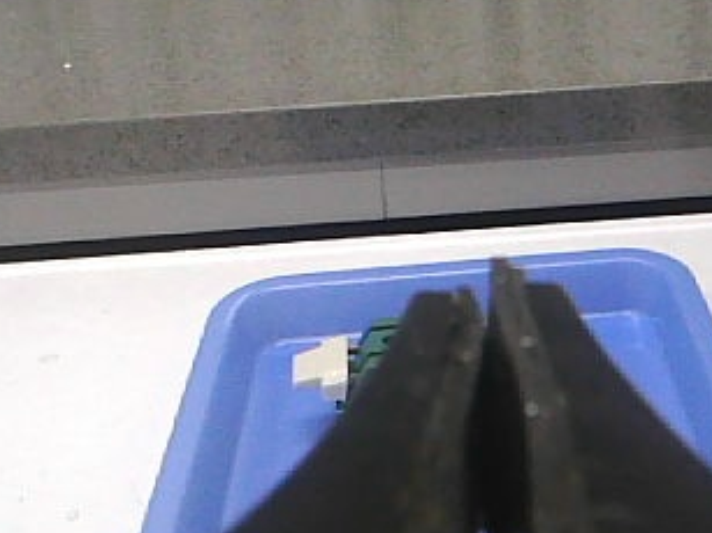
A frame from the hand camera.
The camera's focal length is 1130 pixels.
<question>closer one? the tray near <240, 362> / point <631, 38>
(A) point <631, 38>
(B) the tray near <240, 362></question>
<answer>B</answer>
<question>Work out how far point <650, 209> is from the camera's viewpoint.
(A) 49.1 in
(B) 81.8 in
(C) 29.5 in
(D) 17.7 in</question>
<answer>C</answer>
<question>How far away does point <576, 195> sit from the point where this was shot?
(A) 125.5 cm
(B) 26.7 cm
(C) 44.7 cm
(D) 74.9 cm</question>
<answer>D</answer>
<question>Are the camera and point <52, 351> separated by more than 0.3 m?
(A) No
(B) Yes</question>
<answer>B</answer>
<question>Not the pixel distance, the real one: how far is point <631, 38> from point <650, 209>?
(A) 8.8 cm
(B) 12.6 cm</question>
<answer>B</answer>
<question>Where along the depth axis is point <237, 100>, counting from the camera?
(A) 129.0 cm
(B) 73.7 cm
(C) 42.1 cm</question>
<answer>B</answer>
